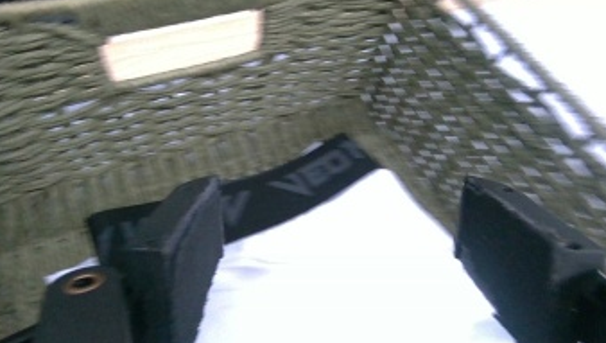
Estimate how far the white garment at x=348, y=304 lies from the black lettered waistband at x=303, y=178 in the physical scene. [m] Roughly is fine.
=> approx. 0.08 metres
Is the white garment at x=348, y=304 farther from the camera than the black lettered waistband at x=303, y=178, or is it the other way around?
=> the black lettered waistband
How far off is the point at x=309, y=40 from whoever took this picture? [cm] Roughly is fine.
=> approx. 24 centimetres
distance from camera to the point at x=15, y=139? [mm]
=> approx. 196 millimetres
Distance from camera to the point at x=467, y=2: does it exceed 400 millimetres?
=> no
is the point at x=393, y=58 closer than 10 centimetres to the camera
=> no
